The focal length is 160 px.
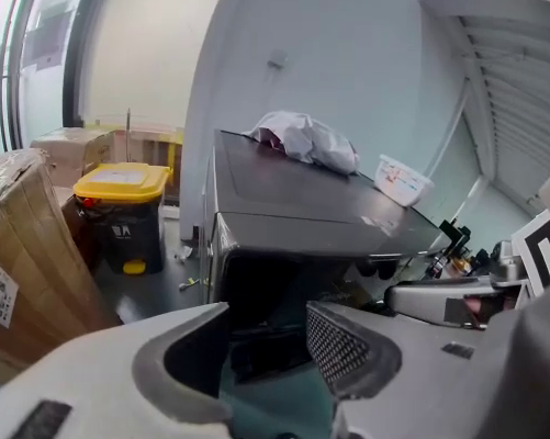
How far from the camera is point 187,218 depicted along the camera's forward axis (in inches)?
39.53

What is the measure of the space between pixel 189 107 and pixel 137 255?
808 millimetres

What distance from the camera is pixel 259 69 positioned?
0.666 metres

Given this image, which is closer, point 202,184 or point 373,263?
point 373,263

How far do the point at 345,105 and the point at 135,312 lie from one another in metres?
1.680

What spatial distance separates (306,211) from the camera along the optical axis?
15.7 centimetres

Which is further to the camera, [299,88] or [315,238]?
[299,88]

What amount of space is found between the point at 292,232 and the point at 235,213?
0.150 feet

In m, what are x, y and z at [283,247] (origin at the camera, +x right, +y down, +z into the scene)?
(0.006, 0.018, 0.103)

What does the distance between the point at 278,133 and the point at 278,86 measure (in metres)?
0.665

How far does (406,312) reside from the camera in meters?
0.119

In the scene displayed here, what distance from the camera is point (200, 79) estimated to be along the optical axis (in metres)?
0.611

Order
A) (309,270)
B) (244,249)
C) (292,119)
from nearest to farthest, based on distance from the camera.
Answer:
(244,249)
(309,270)
(292,119)

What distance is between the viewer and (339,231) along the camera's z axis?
0.150m

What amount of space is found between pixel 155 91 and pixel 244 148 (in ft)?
3.627

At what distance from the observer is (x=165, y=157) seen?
45.77 inches

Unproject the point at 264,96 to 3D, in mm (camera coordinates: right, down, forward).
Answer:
(-51, -651, 753)

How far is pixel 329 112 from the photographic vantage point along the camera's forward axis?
2.945 feet

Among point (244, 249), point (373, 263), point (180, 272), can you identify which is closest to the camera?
point (244, 249)

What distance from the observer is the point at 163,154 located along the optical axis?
114.0 cm

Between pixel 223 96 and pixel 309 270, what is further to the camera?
pixel 223 96

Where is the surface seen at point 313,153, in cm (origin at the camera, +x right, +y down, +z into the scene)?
(9.1, -15.7, 37.2)

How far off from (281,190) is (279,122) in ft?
0.820
